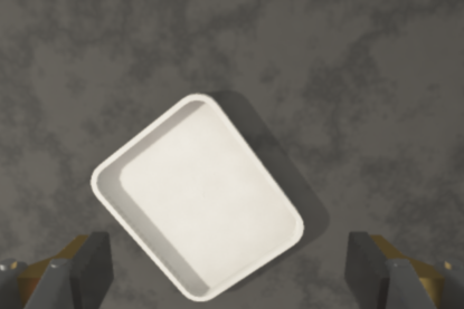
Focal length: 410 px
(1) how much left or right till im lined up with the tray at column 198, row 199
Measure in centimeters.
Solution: Maybe 1.8 centimeters left.
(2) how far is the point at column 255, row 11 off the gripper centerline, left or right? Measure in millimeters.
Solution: 14 millimeters right or so.
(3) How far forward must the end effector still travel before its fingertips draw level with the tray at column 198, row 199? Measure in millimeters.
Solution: Approximately 105 millimeters.
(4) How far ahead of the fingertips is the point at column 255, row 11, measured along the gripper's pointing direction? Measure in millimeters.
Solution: Something like 111 millimeters.
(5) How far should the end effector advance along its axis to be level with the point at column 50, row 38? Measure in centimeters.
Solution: 11.1 centimeters from the fingertips.
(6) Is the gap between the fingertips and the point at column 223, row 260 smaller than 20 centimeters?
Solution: yes
